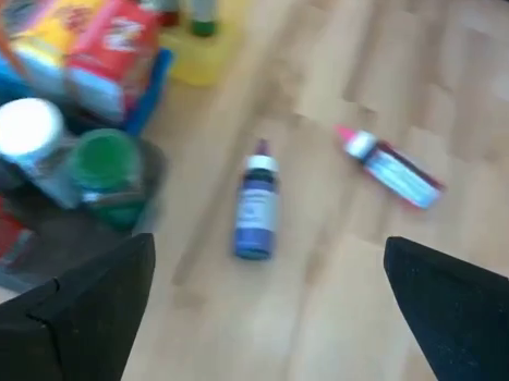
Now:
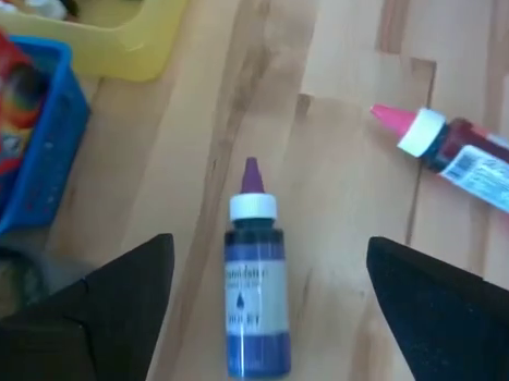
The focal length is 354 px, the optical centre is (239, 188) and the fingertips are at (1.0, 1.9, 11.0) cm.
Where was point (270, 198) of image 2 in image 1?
[275, 161]
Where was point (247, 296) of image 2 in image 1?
[256, 207]
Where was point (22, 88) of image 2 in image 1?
[151, 68]
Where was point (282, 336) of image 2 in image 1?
[271, 234]
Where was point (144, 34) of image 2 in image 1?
[219, 56]
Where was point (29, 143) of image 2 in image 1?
[144, 99]
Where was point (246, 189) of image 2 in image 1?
[261, 153]
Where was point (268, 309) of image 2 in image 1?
[266, 217]
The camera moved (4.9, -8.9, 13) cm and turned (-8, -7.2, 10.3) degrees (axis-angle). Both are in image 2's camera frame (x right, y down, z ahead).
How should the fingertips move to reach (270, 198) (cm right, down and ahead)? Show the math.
Match in image 1: (275, 161)
Lens distortion: small
Without the rotation = (275, 161) rotated by (8, 7.2, -10.3) degrees = (312, 99)
Shift in y = 99 - 198 = -99 px
Pixels from centre = 99 - 188 = -89 px
Depth = (focal length * move down - pixels from centre * move ahead) / shift = (354 * (-8.9) - (-89) * 13) / (-99) = (-3150.6 - (-1157)) / (-99) = -1993.6 / (-99) = 20.1 cm
Right of the camera = (x - centre x) * depth / focal length = (270 - 239) * 20.1 / 354 = 1.8 cm
Down from the camera = (y - centre y) * depth / focal length = (198 - 188) * 20.1 / 354 = 0.6 cm
From the fingertips = (right, down, depth) - fingertips = (1.8, 0.6, 20.1) - (1.0, 1.9, 11.0) = (0.8, -1.3, 9.1) cm
Between the fingers? no
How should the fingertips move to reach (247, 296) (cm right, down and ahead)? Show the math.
Match in image 1: (256, 207)
Lens distortion: small
Without the rotation = (256, 207) rotated by (8, 7.2, -10.3) degrees = (300, 150)
Shift in y = 150 - 296 = -146 px
Pixels from centre = 150 - 188 = -38 px
Depth = (focal length * move down - pixels from centre * move ahead) / shift = (354 * (-8.9) - (-38) * 13) / (-146) = (-3150.6 - (-494)) / (-146) = -2656.6 / (-146) = 18.2 cm
Right of the camera = (x - centre x) * depth / focal length = (247 - 239) * 18.2 / 354 = 0.4 cm
Down from the camera = (y - centre y) * depth / focal length = (296 - 188) * 18.2 / 354 = 5.6 cm
From the fingertips = (right, down, depth) - fingertips = (0.4, 5.6, 18.2) - (1.0, 1.9, 11.0) = (-0.6, 3.7, 7.2) cm
Between the fingers? no
